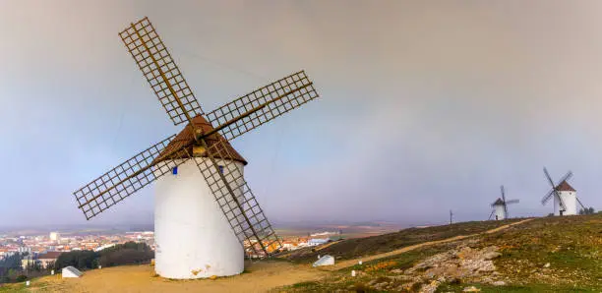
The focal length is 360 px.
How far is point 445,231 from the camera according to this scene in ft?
113

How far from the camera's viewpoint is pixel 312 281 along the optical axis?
17.4 meters

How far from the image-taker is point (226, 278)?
18.9 metres

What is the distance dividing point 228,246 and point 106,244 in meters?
60.1

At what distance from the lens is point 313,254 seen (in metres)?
30.8

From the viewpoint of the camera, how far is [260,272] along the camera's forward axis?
69.2ft

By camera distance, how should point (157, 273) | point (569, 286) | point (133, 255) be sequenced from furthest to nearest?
1. point (133, 255)
2. point (157, 273)
3. point (569, 286)

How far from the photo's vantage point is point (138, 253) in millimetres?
46875

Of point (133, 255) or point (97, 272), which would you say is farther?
point (133, 255)

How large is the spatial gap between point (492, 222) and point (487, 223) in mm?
1392

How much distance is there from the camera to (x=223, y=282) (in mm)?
17938

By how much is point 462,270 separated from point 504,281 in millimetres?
2458

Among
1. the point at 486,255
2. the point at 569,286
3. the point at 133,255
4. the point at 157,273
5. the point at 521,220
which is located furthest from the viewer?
the point at 133,255

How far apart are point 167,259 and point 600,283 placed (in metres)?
18.7

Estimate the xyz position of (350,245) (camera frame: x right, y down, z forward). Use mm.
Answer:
(4695, 9344, 33781)

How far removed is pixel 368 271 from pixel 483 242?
7.42 m

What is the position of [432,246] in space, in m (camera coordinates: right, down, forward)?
(8.94, 6.80, 24.34)

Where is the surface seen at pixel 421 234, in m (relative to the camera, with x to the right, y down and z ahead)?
(11.68, 8.54, 34.66)

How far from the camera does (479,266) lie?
1541 cm

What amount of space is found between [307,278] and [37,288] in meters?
13.6

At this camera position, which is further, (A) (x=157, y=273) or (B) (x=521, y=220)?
(B) (x=521, y=220)

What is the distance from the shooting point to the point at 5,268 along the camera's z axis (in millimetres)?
71062

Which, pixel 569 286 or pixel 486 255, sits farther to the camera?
pixel 486 255
